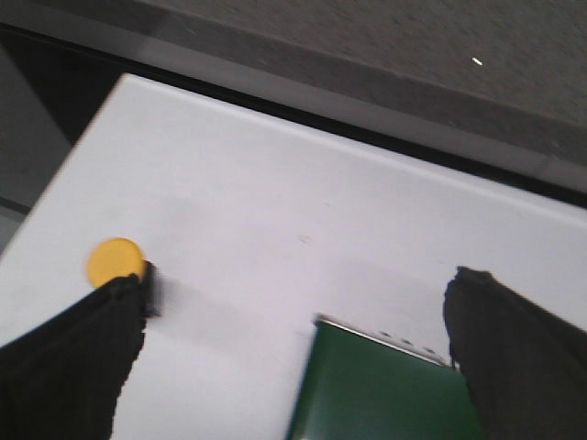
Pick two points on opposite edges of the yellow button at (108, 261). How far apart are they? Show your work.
Physical span ~ 3.6 cm
Opposite edges: (85, 264), (144, 258)
Span in the image = sqrt((144 - 85)**2 + (264 - 258)**2) = 59 px
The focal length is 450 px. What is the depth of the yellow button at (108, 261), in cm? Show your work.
Distance = focal length * physical span / span in the image = 450 * 3.6 / 59 = 27.5 cm
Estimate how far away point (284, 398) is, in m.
0.32
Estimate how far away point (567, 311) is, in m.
0.37
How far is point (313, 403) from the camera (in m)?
0.26
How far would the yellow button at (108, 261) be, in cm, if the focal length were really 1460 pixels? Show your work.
Distance = focal length * physical span / span in the image = 1460 * 3.6 / 59 = 89.1 cm
